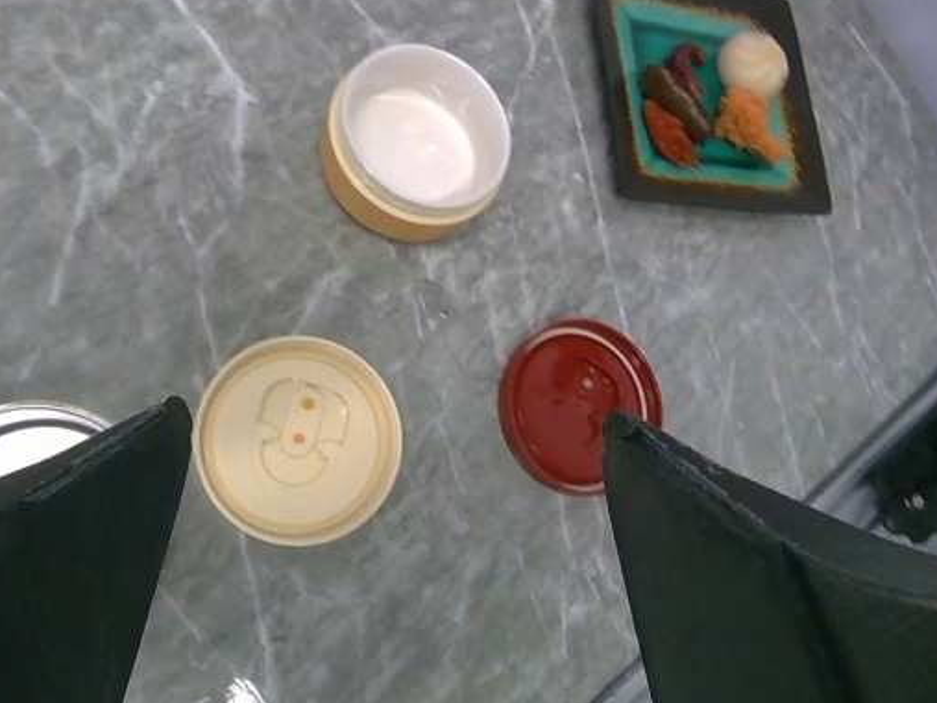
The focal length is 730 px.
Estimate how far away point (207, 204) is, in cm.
43.7
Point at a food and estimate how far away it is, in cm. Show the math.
Pixel: (751, 60)
Opposite edges: (720, 55), (788, 70)
Apparent size = sqrt((788 - 720)**2 + (70 - 55)**2) = 70 px
Actual size ~ 5.7 cm
Distance from the camera = focal length * actual size / apparent size = 730 * 5.7 / 70 = 59.4 cm
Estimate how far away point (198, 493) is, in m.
0.397
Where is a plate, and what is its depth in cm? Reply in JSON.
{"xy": [649, 10], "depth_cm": 58.6}
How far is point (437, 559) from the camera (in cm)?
43.4
